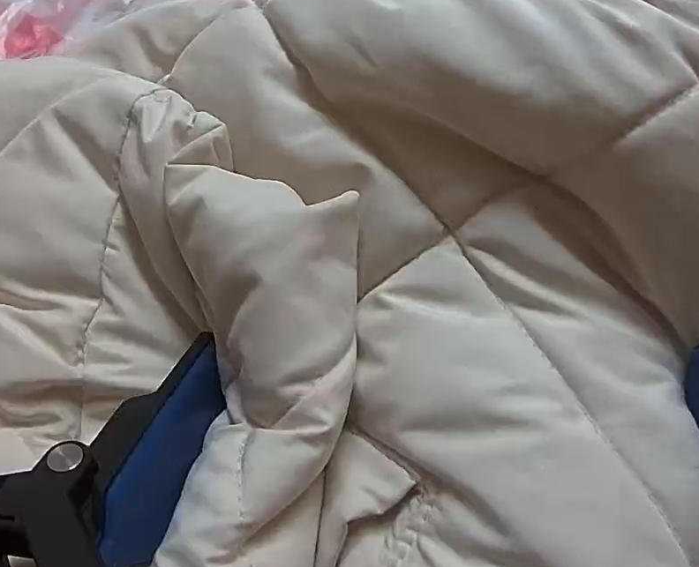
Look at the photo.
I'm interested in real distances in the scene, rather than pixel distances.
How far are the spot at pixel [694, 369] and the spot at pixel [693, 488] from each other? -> about 2.5 cm
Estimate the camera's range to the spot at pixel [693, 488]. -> about 8.2 cm
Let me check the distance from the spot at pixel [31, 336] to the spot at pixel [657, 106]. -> about 15.7 cm
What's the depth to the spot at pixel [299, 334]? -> about 10.4 cm
